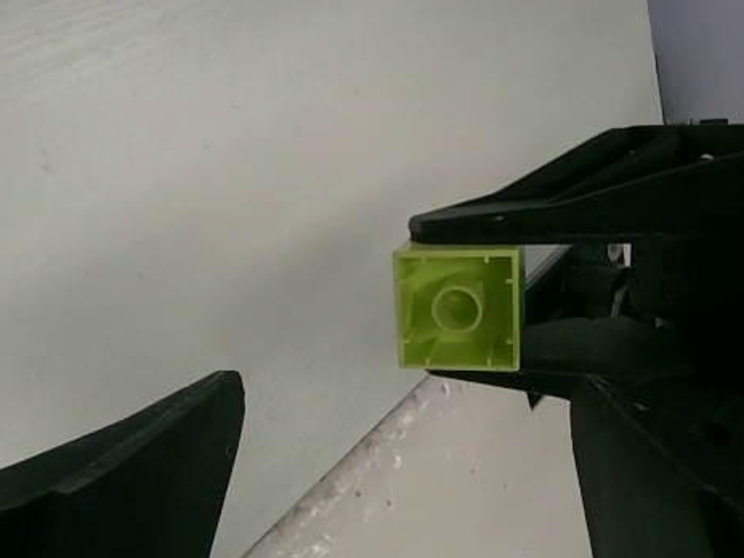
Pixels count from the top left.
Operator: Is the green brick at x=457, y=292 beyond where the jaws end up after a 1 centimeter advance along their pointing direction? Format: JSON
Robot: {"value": true}
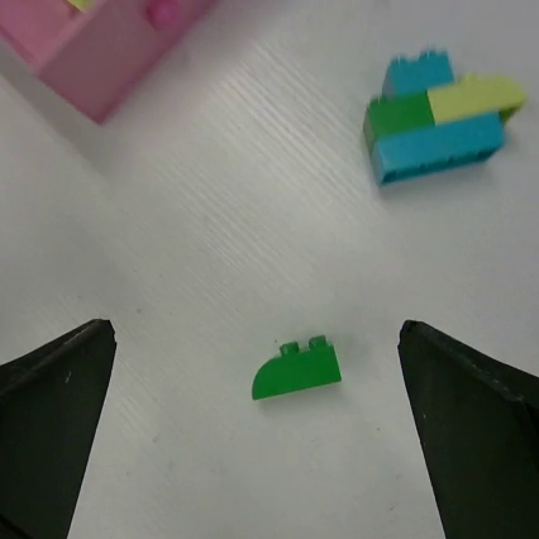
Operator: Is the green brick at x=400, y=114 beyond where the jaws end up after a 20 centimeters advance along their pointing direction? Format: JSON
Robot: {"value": false}
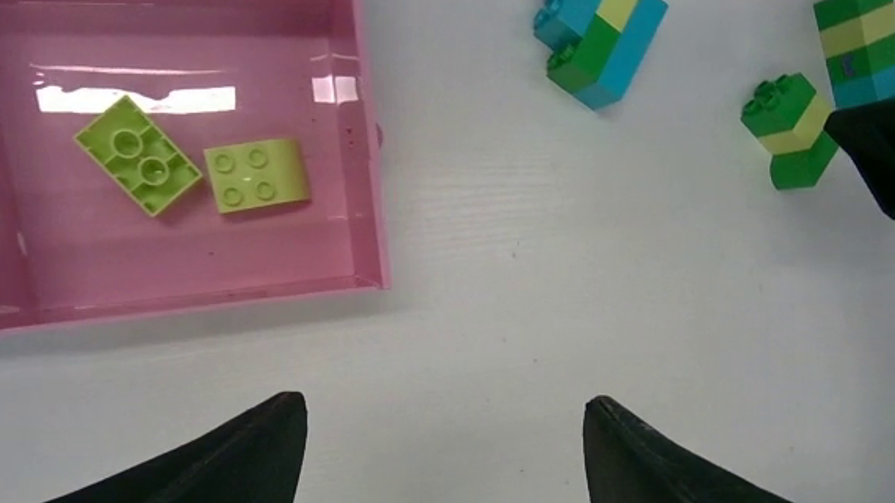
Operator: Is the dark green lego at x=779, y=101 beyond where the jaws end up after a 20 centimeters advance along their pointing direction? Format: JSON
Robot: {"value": true}
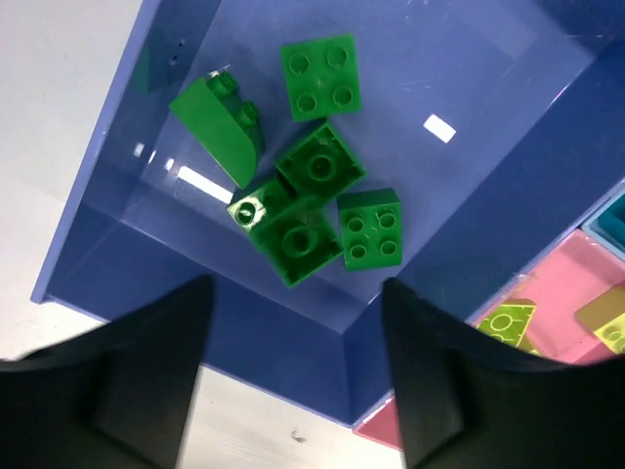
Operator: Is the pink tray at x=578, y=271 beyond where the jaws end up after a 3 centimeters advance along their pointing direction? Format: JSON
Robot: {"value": true}
